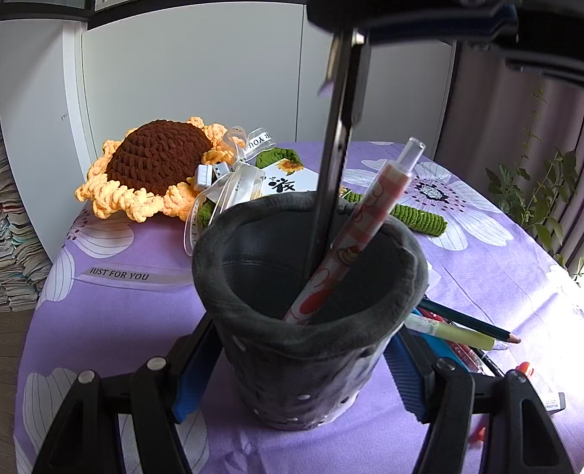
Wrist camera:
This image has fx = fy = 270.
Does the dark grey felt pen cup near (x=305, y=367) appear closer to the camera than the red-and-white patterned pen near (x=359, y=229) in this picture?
yes

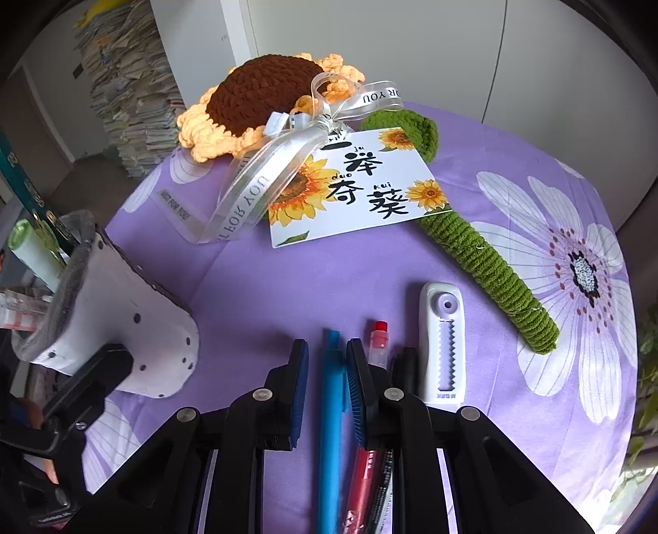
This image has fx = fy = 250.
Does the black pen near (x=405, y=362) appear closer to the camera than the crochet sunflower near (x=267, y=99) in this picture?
yes

